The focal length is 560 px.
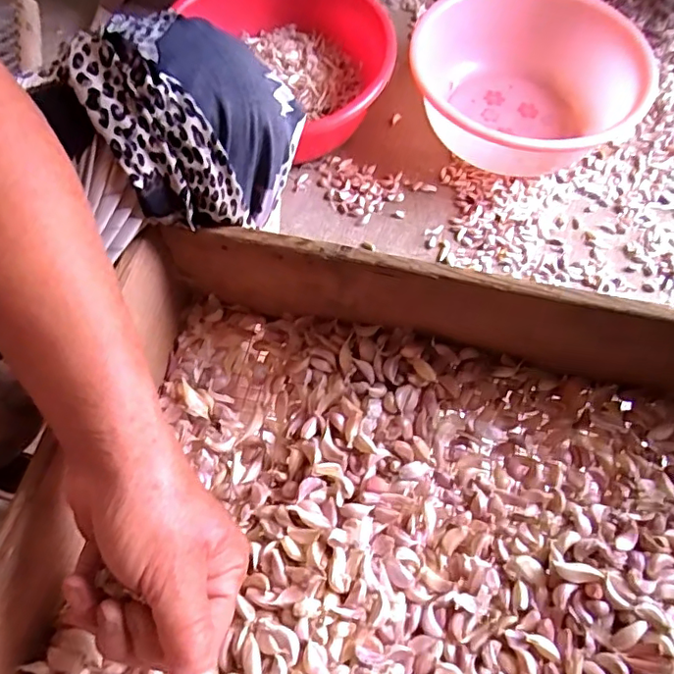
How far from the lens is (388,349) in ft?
1.359

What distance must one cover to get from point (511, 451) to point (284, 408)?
169 mm

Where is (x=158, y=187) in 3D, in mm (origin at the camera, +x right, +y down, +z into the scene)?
(-105, -87, 329)

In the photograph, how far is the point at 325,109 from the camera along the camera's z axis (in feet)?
3.088

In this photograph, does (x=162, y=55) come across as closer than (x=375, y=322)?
Yes

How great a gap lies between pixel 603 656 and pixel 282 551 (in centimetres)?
20.1

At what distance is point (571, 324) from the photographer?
36.0 centimetres

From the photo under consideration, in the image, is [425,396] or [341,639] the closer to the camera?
[341,639]

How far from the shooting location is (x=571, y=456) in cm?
40.3

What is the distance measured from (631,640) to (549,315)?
198mm

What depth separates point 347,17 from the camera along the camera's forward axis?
0.962m

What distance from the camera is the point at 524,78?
0.982 m

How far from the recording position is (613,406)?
1.350 feet

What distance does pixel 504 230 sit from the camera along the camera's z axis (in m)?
0.863

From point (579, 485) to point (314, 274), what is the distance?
0.231 meters

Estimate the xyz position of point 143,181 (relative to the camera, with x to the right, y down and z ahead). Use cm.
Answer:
(-11.1, -8.9, 32.2)

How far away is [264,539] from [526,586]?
16.9 cm

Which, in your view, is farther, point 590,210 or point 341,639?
point 590,210

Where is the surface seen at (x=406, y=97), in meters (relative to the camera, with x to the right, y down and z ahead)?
(0.116, -0.399, 0.936)

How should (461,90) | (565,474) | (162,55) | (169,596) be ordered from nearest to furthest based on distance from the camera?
(169,596), (162,55), (565,474), (461,90)

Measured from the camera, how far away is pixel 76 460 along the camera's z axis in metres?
0.275

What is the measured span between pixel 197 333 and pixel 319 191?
21.08 inches

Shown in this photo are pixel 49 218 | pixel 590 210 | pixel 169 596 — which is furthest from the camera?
pixel 590 210
